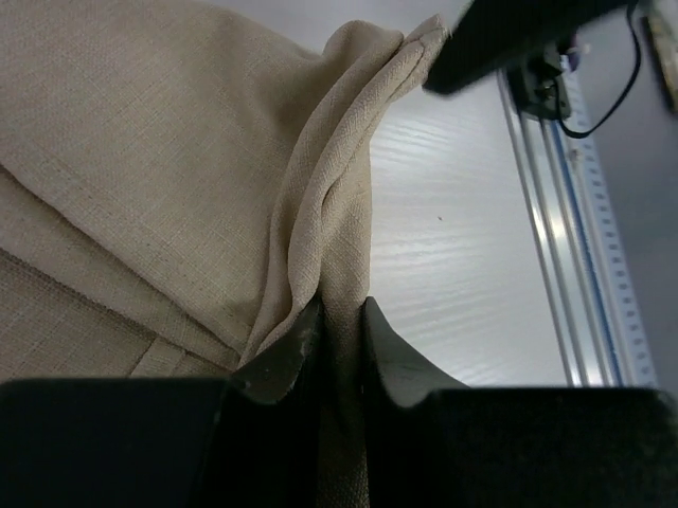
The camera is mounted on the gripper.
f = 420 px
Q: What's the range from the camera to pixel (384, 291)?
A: Measured from the camera, pixel (384, 291) is 18.2 cm away.
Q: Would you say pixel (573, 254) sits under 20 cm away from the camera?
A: No.
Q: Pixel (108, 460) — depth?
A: Seen from the camera, pixel (108, 460) lies at a depth of 3.1 cm.
